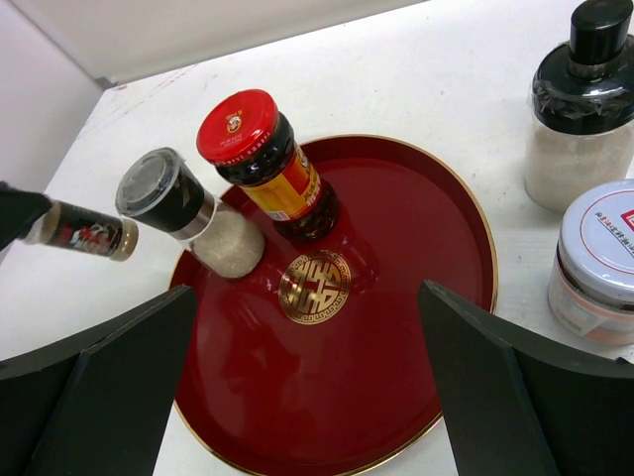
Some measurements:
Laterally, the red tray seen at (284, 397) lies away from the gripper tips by 2.2 cm left.
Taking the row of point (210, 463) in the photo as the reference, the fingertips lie above it.
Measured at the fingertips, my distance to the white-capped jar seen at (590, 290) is 14.4 cm.
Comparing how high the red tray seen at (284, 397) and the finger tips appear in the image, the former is lower.
